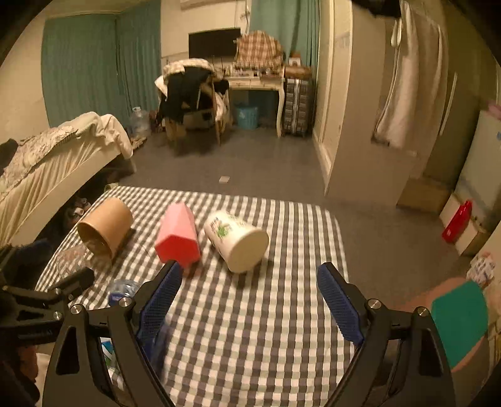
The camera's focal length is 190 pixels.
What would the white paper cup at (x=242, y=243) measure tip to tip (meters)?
Around 0.095 meters
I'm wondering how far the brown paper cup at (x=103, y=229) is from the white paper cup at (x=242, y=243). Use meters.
Around 0.217 meters
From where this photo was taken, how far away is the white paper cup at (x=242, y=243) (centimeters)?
Around 23.9 centimeters
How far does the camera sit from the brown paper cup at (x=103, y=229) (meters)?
Around 0.234 meters
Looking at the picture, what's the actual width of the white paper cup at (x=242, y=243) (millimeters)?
Around 59 millimeters
